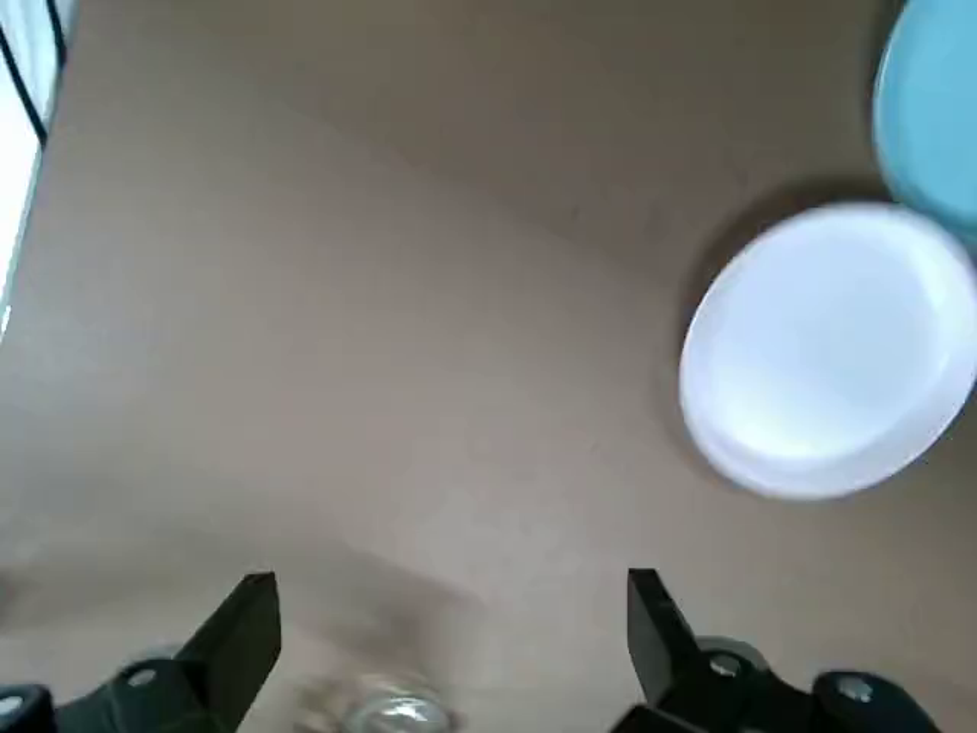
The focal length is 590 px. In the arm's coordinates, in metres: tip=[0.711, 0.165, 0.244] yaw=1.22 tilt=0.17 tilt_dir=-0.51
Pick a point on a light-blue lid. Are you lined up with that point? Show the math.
Light-blue lid: at (924, 125)
Where the gripper would land: (487, 349)
Offset right in the image ≈ 0.250 m
Offset up in the image ≈ 0.131 m
Image right, in the arm's axes = (cos(yaw), sin(yaw)) = (cos(1.22), sin(1.22)) = (0.344, 0.939)
Image up, in the arm's axes = (-sin(yaw), cos(yaw)) = (-0.939, 0.344)
Move = offset right × image right + offset up × image up = 0.250 × (0.344, 0.939) + 0.131 × (-0.939, 0.344) = (-0.037, 0.280) m
Goal = tip + move = (0.711, 0.165) + (-0.037, 0.280) = (0.674, 0.445) m
Distance to move = √((-0.037)² + 0.280²) = 0.282 m
Lined up (within 0.02 m)? 0.282 ≥ 0.02, so no
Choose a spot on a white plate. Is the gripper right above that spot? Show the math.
White plate: at (829, 355)
Where the gripper would land: (487, 349)
Offset right in the image ≈ 0.219 m
Offset up in the image ≈ -0.004 m
Image right, in the arm's axes = (cos(yaw), sin(yaw)) = (cos(1.22), sin(1.22)) = (0.344, 0.939)
Image up, in the arm's axes = (-sin(yaw), cos(yaw)) = (-0.939, 0.344)
Move = offset right × image right + offset up × image up = 0.219 × (0.344, 0.939) + (-0.004) × (-0.939, 0.344) = (0.079, 0.204) m
Goal = tip + move = (0.711, 0.165) + (0.079, 0.204) = (0.790, 0.369) m
Distance to move = √(0.079² + 0.204²) = 0.219 m
Lined up (within 0.02 m)? 0.219 ≥ 0.02, so no
